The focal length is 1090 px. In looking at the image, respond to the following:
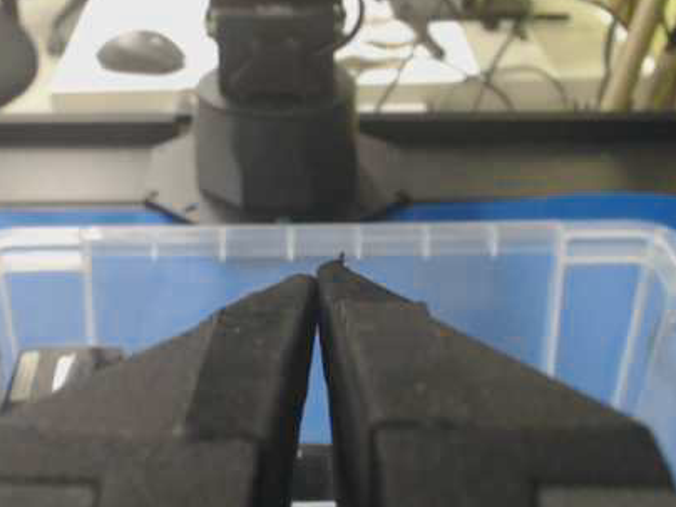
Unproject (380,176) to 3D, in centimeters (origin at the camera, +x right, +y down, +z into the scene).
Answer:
(2.4, -4.3, 61.6)

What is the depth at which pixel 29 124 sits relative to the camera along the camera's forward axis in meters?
0.668

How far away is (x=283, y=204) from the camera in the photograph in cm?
56.4

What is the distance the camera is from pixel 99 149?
0.660m

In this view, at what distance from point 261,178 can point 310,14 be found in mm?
90

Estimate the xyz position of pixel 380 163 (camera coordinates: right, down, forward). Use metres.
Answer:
(0.024, -0.052, 0.630)

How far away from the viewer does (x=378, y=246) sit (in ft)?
1.462

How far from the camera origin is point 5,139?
670 millimetres

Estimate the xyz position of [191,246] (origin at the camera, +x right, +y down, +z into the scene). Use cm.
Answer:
(-5.9, -0.3, 43.9)

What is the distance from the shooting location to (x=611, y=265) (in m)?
0.453

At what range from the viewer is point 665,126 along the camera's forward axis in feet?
2.294

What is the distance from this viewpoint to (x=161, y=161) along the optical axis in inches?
24.43

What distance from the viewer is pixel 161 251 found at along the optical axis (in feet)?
1.441
